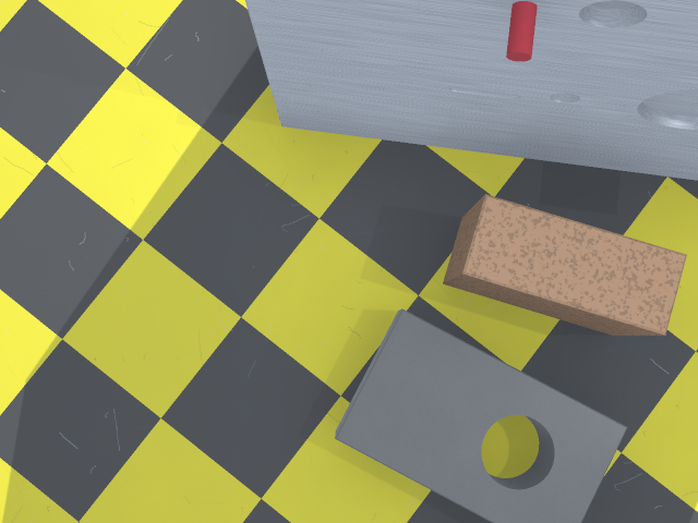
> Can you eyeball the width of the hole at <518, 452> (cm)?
2.6
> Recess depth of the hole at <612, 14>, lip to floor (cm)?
0.5
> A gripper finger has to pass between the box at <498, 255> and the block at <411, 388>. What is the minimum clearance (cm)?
1.7
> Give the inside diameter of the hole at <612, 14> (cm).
1.4
